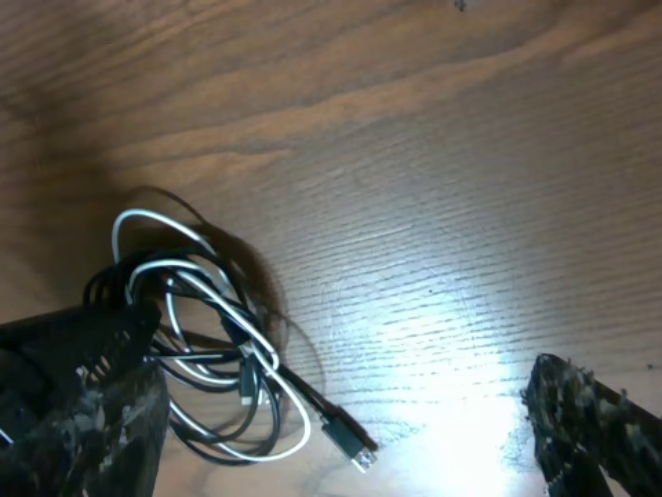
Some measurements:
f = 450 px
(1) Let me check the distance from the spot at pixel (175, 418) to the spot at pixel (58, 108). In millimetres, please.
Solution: 223
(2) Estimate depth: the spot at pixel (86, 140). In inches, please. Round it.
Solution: 11
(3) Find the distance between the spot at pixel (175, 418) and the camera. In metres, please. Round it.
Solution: 0.33
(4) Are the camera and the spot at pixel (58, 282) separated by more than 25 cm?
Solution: Yes
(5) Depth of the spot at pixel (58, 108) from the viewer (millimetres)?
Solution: 276
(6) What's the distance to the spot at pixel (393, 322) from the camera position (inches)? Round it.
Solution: 10
